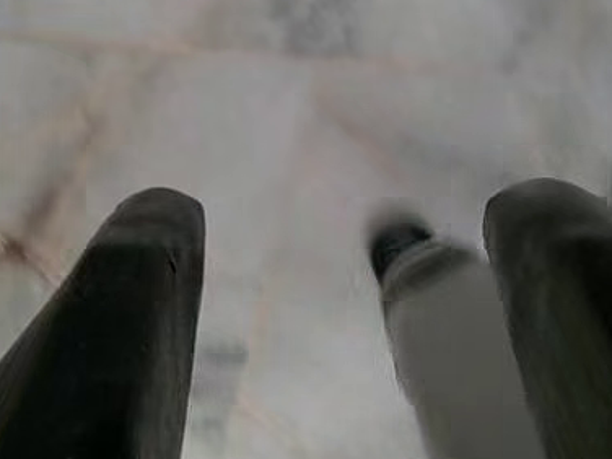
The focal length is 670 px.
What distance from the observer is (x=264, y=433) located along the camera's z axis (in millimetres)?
687

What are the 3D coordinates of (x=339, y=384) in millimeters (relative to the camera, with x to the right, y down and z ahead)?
(34, 153, 675)

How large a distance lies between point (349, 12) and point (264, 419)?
0.41 meters

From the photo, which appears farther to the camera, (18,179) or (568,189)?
(18,179)

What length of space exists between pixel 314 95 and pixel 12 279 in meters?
0.37

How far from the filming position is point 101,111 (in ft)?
2.17

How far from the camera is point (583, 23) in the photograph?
618mm

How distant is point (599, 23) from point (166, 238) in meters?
0.65

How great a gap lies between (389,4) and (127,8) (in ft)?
0.85

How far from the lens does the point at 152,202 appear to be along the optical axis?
3.56 inches

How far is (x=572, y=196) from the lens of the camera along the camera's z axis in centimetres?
9.0

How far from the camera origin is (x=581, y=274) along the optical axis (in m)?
0.07

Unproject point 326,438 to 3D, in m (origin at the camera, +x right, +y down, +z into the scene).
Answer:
(0.021, 0.207, 0.683)

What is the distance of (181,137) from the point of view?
2.155 feet

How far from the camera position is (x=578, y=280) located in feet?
0.24

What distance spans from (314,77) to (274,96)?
4.4cm

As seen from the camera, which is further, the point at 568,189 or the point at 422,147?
the point at 422,147

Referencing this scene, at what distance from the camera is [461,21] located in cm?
62.4

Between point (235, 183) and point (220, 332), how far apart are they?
0.15 metres

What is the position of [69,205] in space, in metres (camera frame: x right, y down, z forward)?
(-0.241, -0.025, 0.675)
